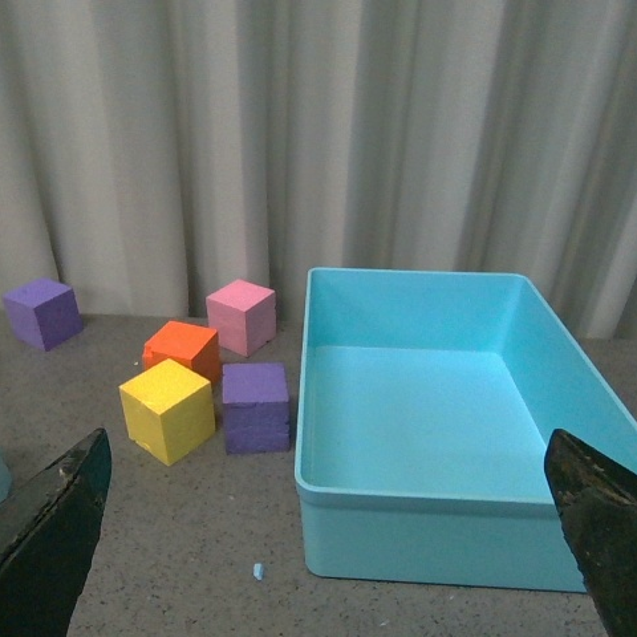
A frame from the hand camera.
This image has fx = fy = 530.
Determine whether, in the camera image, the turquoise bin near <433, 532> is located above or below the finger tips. below
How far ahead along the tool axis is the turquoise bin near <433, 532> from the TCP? about 14.8 centimeters
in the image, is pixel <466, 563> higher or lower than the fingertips lower
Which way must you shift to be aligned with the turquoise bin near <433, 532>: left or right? right
